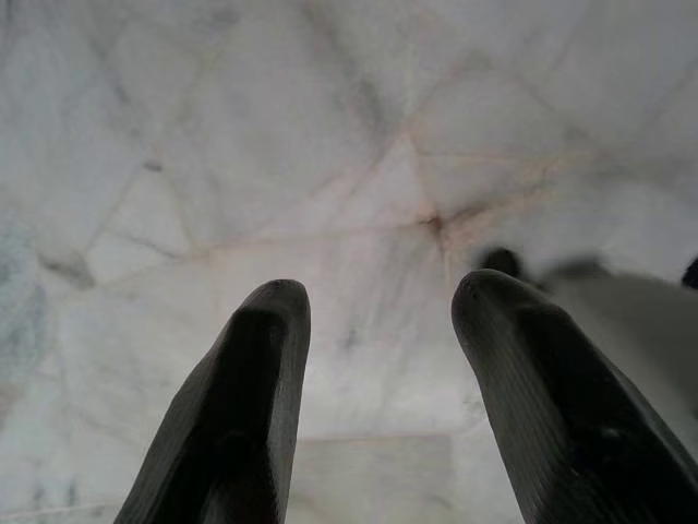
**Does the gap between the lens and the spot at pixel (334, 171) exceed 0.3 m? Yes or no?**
yes

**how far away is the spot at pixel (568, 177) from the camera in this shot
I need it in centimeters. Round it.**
61 cm

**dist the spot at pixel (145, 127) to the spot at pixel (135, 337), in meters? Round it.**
0.37 m

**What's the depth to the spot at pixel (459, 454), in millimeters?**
671 mm

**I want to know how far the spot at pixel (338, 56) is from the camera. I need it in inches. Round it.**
26 in

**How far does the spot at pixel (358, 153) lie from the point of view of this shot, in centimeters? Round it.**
66 cm

